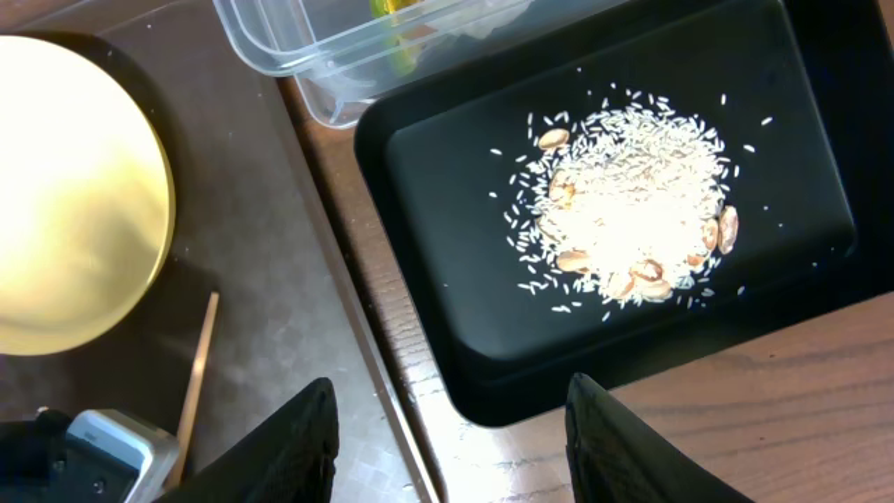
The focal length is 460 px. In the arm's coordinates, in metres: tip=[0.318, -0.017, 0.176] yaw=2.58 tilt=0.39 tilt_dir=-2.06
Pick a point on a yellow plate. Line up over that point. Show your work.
Yellow plate: at (85, 172)
Spot straight below the gripper: (452, 295)
Offset right in the image ≈ -0.227 m
Offset up in the image ≈ 0.074 m
Image right, in the arm's axes = (cos(yaw), sin(yaw)) = (cos(2.58), sin(2.58)) = (-0.846, 0.533)
Image up, in the arm's axes = (-sin(yaw), cos(yaw)) = (-0.533, -0.846)
Move = offset right × image right + offset up × image up = -0.227 × (-0.846, 0.533) + 0.074 × (-0.533, -0.846) = (0.153, -0.184) m
Target = tip + move = (0.318, -0.017) + (0.153, -0.184) = (0.471, -0.201) m
Distance to move = √(0.153² + (-0.184)²) = 0.239 m
Already lined up (within 0.02 m)? 0.239 ≥ 0.02, so no
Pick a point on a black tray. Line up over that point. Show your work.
Black tray: at (693, 49)
Spot straight below the gripper: (452, 295)
Offset right in the image ≈ 0.140 m
Offset up in the image ≈ 0.147 m
Image right, in the arm's axes = (cos(yaw), sin(yaw)) = (cos(2.58), sin(2.58)) = (-0.846, 0.533)
Image up, in the arm's axes = (-sin(yaw), cos(yaw)) = (-0.533, -0.846)
Move = offset right × image right + offset up × image up = 0.140 × (-0.846, 0.533) + 0.147 × (-0.533, -0.846) = (-0.197, -0.050) m
Target = tip + move = (0.318, -0.017) + (-0.197, -0.050) = (0.121, -0.067) m
Distance to move = √((-0.197)² + (-0.050)²) = 0.203 m
Already lined up (within 0.02 m)? 0.203 ≥ 0.02, so no
